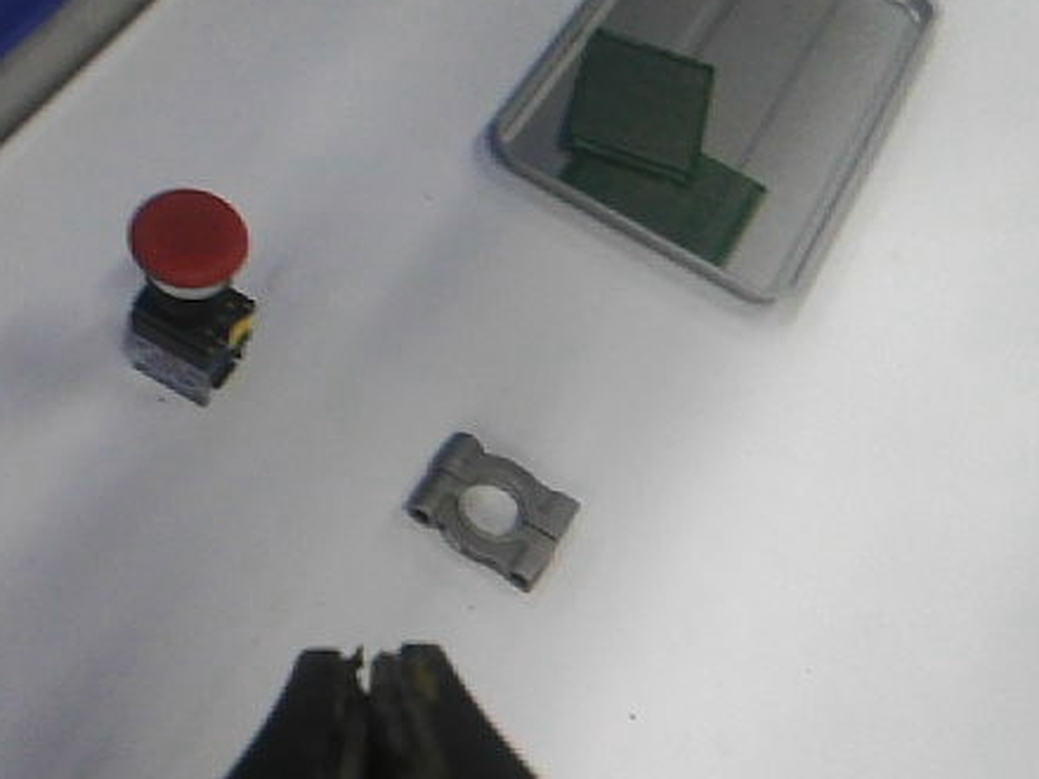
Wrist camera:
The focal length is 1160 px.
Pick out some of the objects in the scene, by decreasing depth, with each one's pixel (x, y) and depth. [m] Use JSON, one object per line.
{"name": "green block", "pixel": [641, 105], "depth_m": 0.502}
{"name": "green block", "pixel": [707, 215], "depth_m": 0.490}
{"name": "gray metal bracket", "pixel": [461, 463], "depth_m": 0.412}
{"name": "red push button", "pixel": [183, 239], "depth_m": 0.351}

